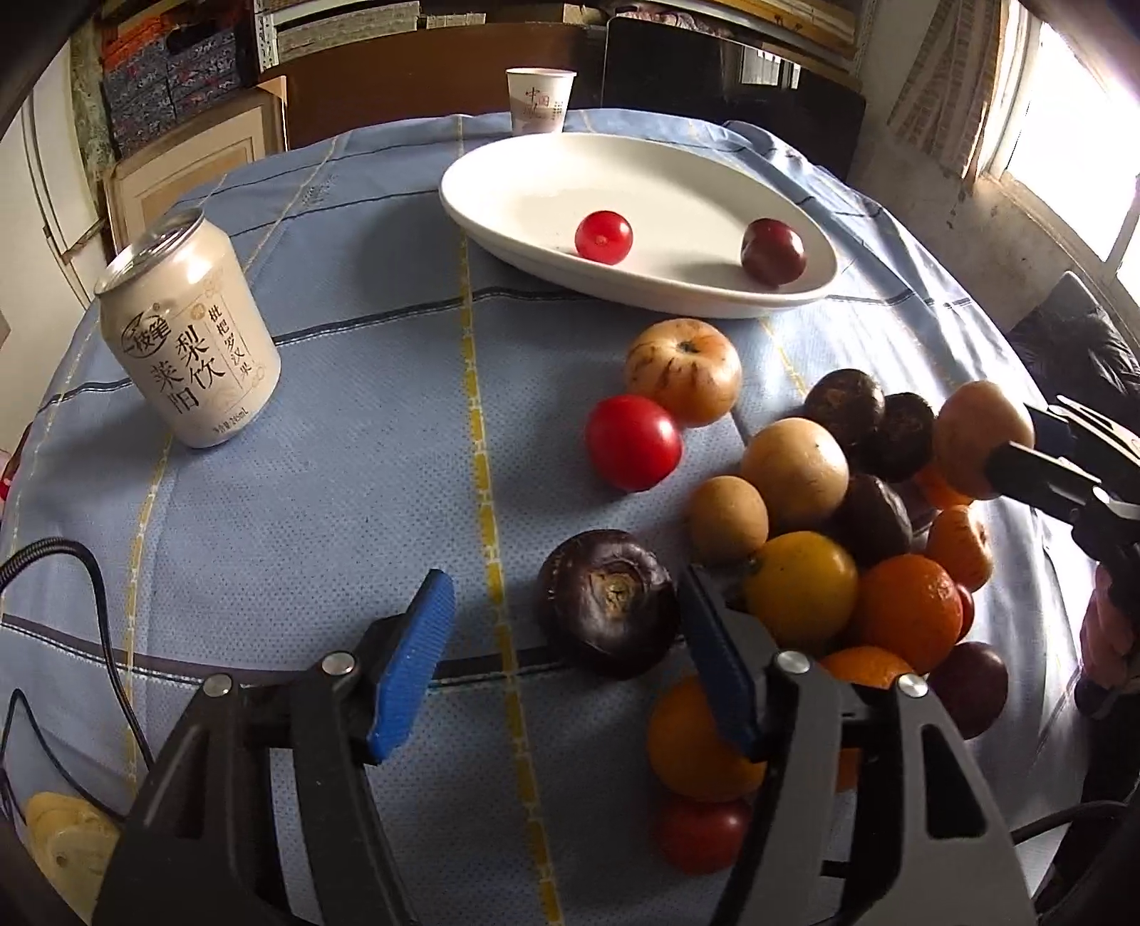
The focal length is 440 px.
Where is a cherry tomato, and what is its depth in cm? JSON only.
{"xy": [631, 435], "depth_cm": 13.4}
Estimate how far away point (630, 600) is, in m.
0.11
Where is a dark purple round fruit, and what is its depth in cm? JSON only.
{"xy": [607, 602], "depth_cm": 11.0}
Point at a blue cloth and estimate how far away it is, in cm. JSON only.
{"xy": [251, 558], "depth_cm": 12.6}
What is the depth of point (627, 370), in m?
0.16
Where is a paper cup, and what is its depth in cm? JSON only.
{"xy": [543, 101], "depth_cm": 32.4}
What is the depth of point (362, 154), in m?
0.34
